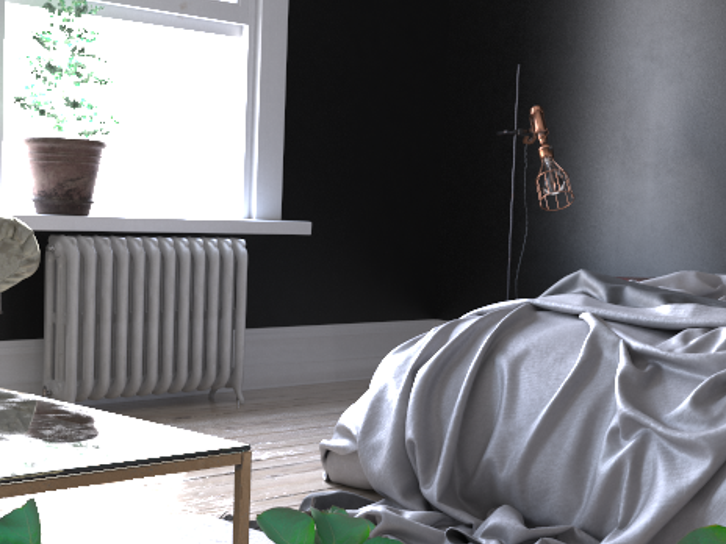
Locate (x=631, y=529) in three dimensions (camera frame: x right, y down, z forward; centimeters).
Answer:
(77, 74, 392)

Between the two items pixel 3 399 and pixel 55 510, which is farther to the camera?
pixel 55 510

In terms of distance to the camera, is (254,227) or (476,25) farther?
(476,25)

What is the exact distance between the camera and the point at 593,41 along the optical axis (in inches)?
301

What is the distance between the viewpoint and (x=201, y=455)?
2618 mm

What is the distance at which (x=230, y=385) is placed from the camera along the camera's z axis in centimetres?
698

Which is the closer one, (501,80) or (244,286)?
(244,286)

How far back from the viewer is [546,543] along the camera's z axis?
4080mm

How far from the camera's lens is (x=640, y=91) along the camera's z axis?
7.41 metres

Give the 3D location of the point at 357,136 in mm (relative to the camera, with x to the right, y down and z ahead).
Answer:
(-27, -766, 7936)

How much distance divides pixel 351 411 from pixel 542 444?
2.96 feet

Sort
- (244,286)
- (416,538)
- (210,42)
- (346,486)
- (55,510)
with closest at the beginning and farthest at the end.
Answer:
(416,538), (55,510), (346,486), (244,286), (210,42)

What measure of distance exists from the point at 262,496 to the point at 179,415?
69.8 inches

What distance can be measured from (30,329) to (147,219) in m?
0.74

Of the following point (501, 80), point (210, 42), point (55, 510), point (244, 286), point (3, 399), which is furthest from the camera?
point (501, 80)

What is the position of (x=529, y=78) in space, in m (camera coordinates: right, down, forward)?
(0.96, -1.11, 7.96)

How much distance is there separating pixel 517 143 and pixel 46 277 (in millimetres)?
2944

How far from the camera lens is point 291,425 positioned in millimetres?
6344

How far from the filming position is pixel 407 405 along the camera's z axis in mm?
4617

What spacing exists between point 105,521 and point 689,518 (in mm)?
1820

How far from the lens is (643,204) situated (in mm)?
7404

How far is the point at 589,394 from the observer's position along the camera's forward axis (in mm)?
4292

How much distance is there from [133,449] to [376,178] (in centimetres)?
553
